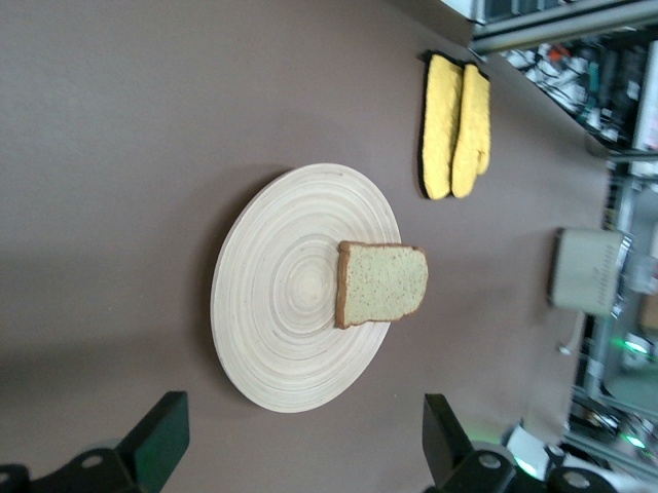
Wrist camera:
Is the bread at column 382, row 277 less than 90 cm away from the gripper tips or not?
a) Yes b) No
a
